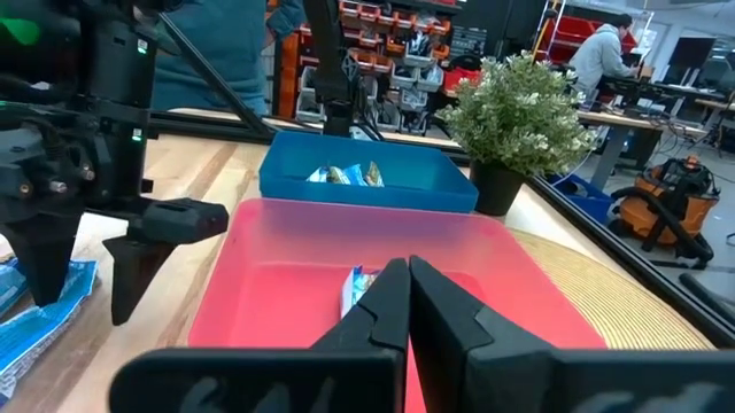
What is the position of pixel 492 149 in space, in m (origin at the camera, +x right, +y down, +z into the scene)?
(0.156, -0.074, 0.473)

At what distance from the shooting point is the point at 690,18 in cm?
364.9

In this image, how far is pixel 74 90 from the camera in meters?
0.22

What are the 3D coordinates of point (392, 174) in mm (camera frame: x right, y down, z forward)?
(34, -50, 571)

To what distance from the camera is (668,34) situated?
12.172ft

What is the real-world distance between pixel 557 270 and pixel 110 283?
0.46 metres

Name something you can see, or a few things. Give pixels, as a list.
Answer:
- person [597,52]

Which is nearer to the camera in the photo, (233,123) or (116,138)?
(116,138)

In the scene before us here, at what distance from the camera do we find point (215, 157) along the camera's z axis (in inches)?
22.81

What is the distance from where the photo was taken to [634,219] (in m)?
2.31

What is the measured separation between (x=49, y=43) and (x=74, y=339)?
0.19m

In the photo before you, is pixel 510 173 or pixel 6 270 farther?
pixel 510 173

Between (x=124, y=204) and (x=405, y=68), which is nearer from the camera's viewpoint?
(x=124, y=204)

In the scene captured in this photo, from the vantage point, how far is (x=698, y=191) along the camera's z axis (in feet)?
7.09

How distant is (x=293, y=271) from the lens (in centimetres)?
35.9

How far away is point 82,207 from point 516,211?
1.750 feet

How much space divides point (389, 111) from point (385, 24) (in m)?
0.46

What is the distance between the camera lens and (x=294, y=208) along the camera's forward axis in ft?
1.14
